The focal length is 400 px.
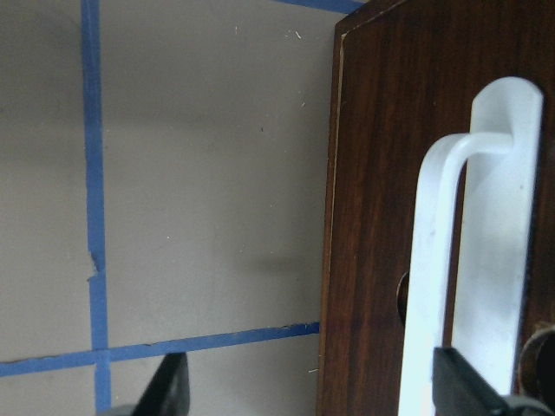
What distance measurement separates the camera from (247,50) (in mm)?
274

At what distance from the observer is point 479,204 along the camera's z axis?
0.16 meters

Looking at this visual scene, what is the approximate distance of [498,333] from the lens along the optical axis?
5.91 inches

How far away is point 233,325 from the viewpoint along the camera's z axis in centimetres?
29.6

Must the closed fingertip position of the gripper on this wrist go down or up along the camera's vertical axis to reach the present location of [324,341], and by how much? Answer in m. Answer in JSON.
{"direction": "down", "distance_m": 0.045}

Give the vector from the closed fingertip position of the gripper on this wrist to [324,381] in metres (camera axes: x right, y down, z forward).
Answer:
(0.022, 0.077, 0.151)

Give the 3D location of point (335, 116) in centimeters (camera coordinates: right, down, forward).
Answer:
(3.8, -6.5, 29.3)

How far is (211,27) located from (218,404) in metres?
0.27

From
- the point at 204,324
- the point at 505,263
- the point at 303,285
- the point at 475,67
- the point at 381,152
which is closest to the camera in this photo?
the point at 505,263

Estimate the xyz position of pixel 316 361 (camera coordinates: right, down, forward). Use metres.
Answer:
(0.028, 0.128, 0.327)

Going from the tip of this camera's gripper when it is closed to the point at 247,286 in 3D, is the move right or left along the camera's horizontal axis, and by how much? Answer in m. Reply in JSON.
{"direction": "left", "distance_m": 0.037}

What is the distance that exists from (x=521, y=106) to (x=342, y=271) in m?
0.17

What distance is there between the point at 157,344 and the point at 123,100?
0.541 ft

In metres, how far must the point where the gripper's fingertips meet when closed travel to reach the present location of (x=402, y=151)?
0.12

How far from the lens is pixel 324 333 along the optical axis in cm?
31.1

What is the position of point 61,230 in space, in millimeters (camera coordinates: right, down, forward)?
(-137, 15, 248)

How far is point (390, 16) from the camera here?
0.763 ft

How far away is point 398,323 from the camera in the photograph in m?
0.23

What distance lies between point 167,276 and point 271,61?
166mm

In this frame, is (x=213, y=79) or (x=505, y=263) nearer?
(x=505, y=263)

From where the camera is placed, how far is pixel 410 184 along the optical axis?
21.8cm

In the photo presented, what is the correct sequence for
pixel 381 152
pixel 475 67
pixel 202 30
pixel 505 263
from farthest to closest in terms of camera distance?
1. pixel 202 30
2. pixel 381 152
3. pixel 475 67
4. pixel 505 263

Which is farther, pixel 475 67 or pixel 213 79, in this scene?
pixel 213 79

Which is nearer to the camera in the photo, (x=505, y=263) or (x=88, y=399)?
(x=505, y=263)

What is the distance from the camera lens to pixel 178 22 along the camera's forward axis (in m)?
0.26

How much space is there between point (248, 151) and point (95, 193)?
0.339 feet

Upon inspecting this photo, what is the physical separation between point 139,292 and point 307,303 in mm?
127
